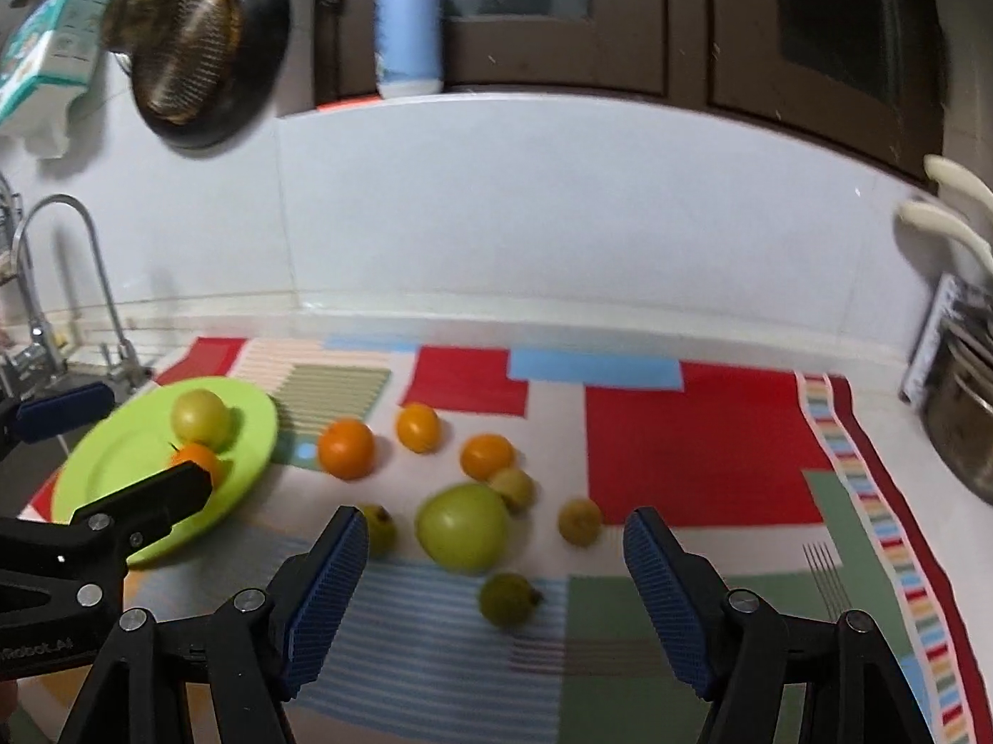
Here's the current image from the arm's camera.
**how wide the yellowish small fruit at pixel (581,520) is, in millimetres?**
26 millimetres.

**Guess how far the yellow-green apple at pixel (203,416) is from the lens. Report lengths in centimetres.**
27.3 centimetres.

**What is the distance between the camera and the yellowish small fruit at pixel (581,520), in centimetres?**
23.2 centimetres.

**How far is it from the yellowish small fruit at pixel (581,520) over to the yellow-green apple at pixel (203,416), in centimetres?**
27.2 centimetres.

